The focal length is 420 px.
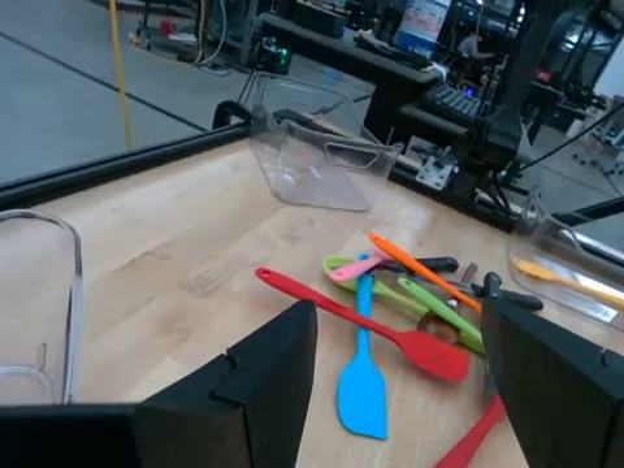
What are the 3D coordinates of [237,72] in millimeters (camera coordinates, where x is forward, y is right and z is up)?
(4723, -801, 1769)

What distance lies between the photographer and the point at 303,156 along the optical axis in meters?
0.524

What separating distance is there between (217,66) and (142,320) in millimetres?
4753

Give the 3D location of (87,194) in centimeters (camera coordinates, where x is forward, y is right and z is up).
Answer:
(45.9, -22.9, 4.1)

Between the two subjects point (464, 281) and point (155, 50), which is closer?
point (464, 281)

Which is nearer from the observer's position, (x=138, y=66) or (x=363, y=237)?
(x=363, y=237)

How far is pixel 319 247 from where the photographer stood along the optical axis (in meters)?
0.491

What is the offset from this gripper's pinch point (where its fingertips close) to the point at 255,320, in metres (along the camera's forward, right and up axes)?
(0.258, -0.069, -0.054)

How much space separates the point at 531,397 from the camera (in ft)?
0.254

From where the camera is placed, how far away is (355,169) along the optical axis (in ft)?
1.815

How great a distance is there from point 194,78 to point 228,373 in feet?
14.437

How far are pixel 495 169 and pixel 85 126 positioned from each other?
2.554 m

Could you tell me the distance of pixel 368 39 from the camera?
3.638ft

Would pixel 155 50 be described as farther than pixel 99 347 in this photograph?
Yes

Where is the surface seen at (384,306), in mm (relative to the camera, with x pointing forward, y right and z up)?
(427, 75, -74)

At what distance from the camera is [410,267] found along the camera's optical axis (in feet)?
1.461

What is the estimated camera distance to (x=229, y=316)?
363 millimetres

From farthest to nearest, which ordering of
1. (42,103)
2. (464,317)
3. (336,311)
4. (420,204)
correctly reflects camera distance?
1. (42,103)
2. (420,204)
3. (464,317)
4. (336,311)

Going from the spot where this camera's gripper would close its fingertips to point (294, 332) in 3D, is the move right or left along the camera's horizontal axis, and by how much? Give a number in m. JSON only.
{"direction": "left", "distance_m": 0.025}

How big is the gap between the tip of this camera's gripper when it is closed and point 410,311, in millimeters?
330

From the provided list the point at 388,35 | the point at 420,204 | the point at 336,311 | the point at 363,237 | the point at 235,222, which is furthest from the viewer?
the point at 388,35

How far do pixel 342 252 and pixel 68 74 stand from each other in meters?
3.456

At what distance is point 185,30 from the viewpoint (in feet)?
15.729

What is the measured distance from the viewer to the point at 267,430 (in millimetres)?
69

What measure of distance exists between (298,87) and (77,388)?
1.984 feet

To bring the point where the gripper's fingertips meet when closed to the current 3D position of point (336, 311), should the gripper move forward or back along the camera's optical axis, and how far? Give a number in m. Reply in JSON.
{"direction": "forward", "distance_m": 0.267}

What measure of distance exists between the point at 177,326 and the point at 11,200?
0.198m
